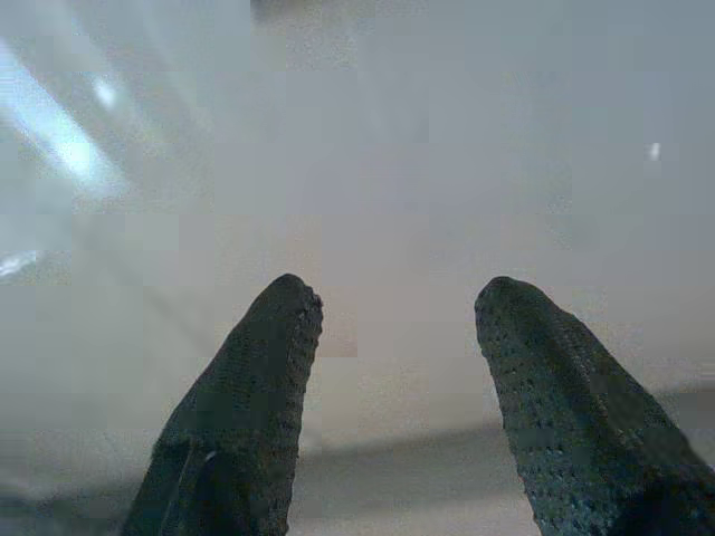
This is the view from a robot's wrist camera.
Query: Can you tell how far the surface at [356, 18] is from the camera? I need it in millimeters. Roughly is fine. Leave out the unit.
Result: 213
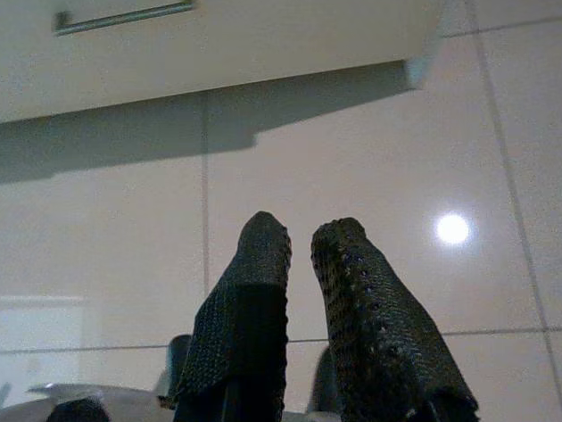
Query: Can you tell how far the surface at [520, 219] is from the camera? I need it in millimeters. Roughly is fine. Leave out the unit.
Result: 620
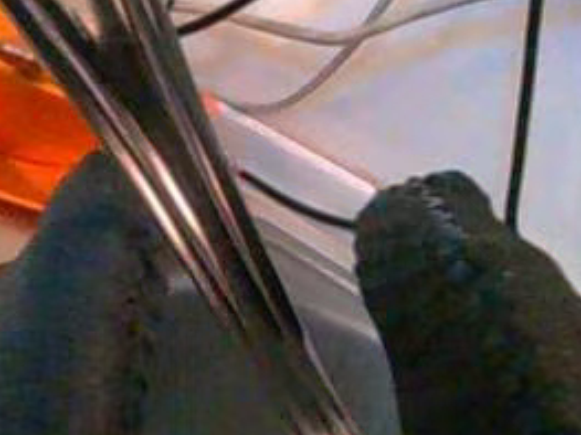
Query: Can you tell how far the surface at [74, 378] is from the camera? I need it in millimeters. Roughly is fine. Leave out the unit.
Result: 65
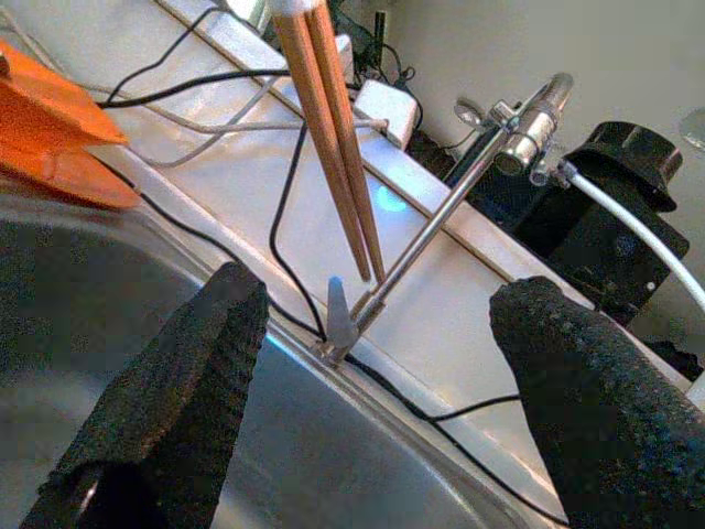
Query: Can you tell how far the surface at [435, 477] is from the camera? I need it in millimeters. Roughly is fine. Leave out the unit.
Result: 414
